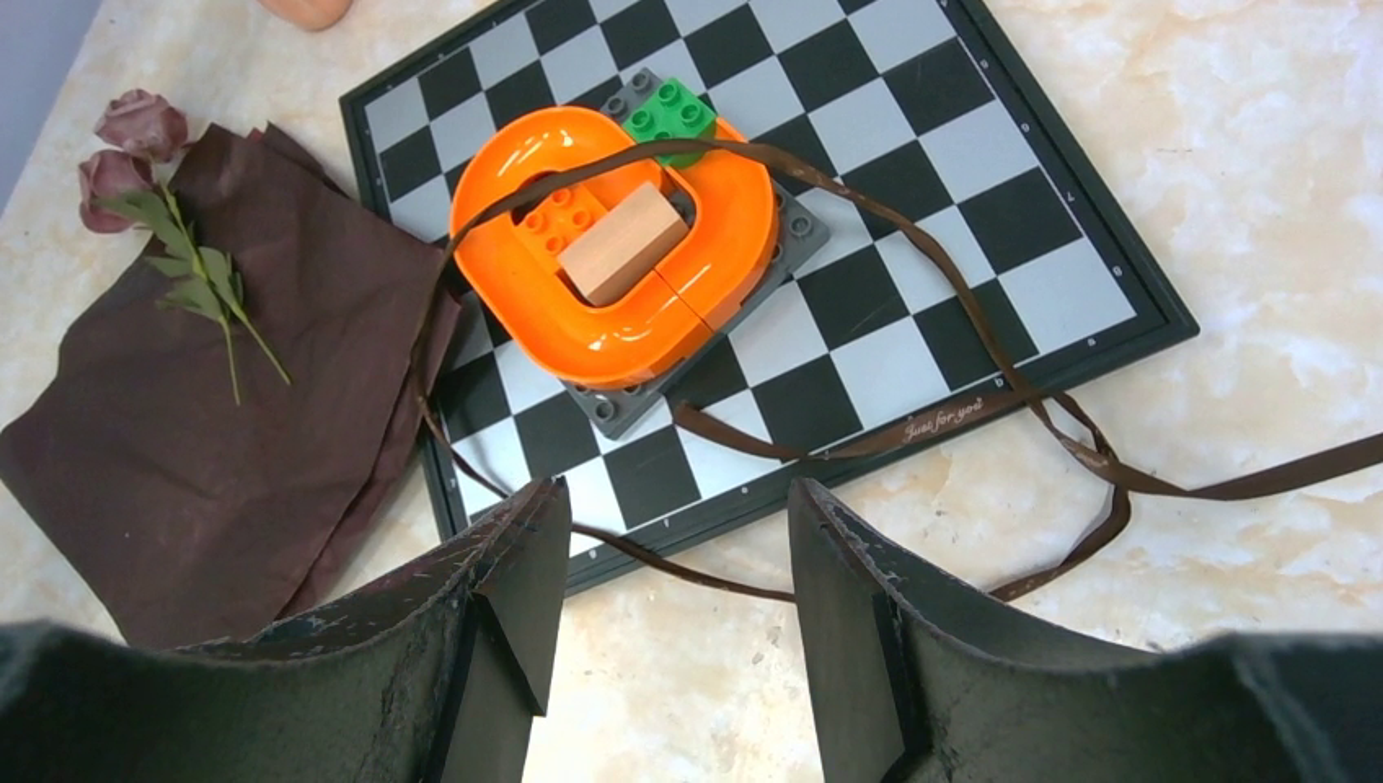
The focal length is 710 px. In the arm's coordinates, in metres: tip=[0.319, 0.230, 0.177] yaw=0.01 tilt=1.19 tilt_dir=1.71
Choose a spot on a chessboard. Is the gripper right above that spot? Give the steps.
Chessboard: at (881, 85)
Going straight down, the gripper lands at: (795, 553)
Error right in the image: about 0.053 m
Error up in the image: about 0.196 m
Image right, in the arm's axes = (cos(yaw), sin(yaw)) = (cos(0.01), sin(0.01)) = (1.000, 0.010)
Image up, in the arm's axes = (-sin(yaw), cos(yaw)) = (-0.010, 1.000)
Move = error right * image right + error up * image up = 0.053 * (1.000, 0.010) + 0.196 * (-0.010, 1.000) = (0.051, 0.197) m
Goal = tip + move = (0.319, 0.230) + (0.051, 0.197) = (0.370, 0.427) m
Length of the move = sqrt(0.051^2 + 0.197^2) = 0.203 m
Lined up (within 0.02 m)? 0.203 >= 0.02, so no
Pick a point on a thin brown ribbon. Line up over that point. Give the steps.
Thin brown ribbon: at (982, 406)
Going straight down, the gripper lands at: (795, 553)
Error right in the image: about 0.076 m
Error up in the image: about 0.047 m
Image right, in the arm's axes = (cos(yaw), sin(yaw)) = (cos(0.01), sin(0.01)) = (1.000, 0.010)
Image up, in the arm's axes = (-sin(yaw), cos(yaw)) = (-0.010, 1.000)
Move = error right * image right + error up * image up = 0.076 * (1.000, 0.010) + 0.047 * (-0.010, 1.000) = (0.076, 0.048) m
Goal = tip + move = (0.319, 0.230) + (0.076, 0.048) = (0.395, 0.278) m
Length of the move = sqrt(0.076^2 + 0.048^2) = 0.090 m
Lined up before the move (within 0.02 m)? 0.090 >= 0.02, so no
